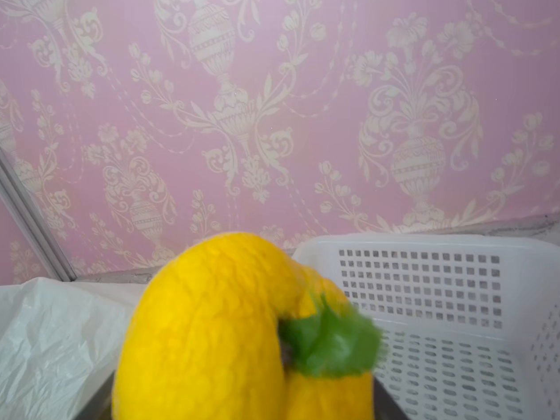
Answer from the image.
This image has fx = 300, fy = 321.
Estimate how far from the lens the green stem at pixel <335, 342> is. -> 66 mm from the camera.
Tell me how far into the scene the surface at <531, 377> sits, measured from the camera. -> 323 mm from the camera.
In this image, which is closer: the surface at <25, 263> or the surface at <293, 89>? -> The surface at <293, 89>, by the look of it.
